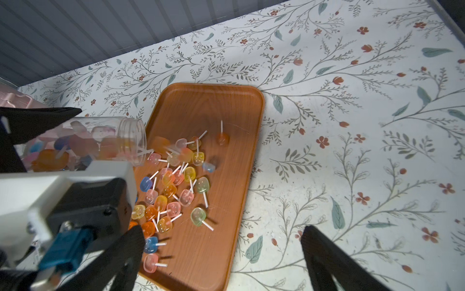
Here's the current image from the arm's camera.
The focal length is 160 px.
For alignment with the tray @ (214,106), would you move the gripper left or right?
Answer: left
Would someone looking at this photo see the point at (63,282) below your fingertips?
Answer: yes
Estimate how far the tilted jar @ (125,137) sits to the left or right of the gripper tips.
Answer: left: 10.2 centimetres
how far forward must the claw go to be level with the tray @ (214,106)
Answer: 24.3 centimetres
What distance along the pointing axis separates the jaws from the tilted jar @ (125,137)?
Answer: 8.6 centimetres
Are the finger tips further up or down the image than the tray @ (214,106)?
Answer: down
